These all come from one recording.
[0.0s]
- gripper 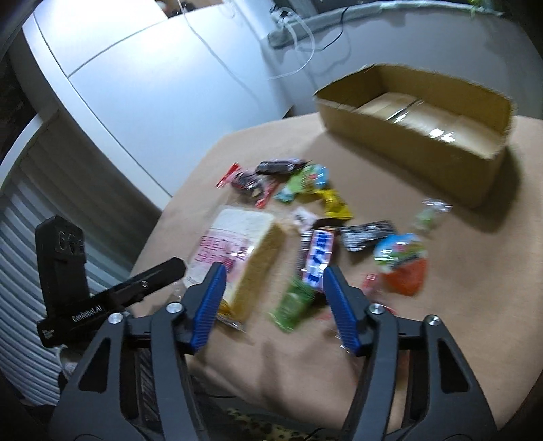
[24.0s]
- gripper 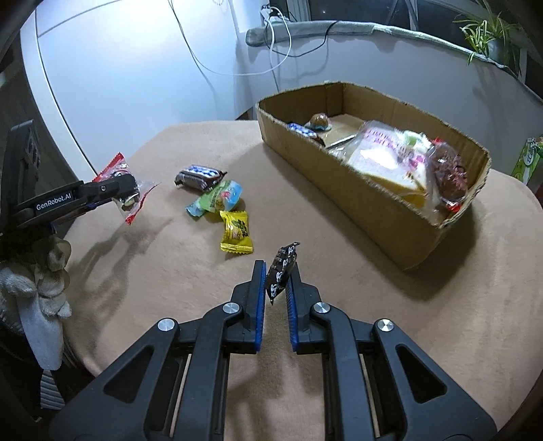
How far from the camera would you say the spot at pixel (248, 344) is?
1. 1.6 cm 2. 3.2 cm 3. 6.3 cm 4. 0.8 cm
3. 6.3 cm
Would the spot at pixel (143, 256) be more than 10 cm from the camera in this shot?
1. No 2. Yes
2. Yes
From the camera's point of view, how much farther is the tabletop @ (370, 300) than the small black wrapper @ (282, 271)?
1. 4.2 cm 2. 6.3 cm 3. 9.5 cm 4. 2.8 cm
4. 2.8 cm
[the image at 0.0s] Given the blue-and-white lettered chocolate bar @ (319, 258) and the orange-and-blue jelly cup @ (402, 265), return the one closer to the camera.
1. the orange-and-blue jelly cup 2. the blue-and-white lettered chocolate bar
1. the orange-and-blue jelly cup
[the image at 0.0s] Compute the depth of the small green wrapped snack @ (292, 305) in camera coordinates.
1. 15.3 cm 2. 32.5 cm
1. 15.3 cm
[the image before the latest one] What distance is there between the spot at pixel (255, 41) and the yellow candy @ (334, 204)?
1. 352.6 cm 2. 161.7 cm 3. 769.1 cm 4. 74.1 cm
4. 74.1 cm
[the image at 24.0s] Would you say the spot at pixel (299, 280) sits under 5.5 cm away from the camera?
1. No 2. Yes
1. No
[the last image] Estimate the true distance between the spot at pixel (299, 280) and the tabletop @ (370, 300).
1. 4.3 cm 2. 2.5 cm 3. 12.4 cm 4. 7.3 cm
4. 7.3 cm
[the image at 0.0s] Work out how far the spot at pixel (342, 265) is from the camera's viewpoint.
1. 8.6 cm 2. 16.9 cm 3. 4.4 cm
2. 16.9 cm
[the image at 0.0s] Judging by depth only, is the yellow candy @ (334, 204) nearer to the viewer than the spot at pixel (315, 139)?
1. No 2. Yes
2. Yes
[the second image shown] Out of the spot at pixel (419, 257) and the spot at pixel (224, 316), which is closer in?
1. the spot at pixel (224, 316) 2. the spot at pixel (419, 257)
1. the spot at pixel (224, 316)
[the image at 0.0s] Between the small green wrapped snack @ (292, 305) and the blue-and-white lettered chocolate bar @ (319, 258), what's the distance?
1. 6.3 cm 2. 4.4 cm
2. 4.4 cm
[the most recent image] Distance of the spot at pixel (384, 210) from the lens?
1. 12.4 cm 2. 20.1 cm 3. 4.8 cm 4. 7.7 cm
1. 12.4 cm
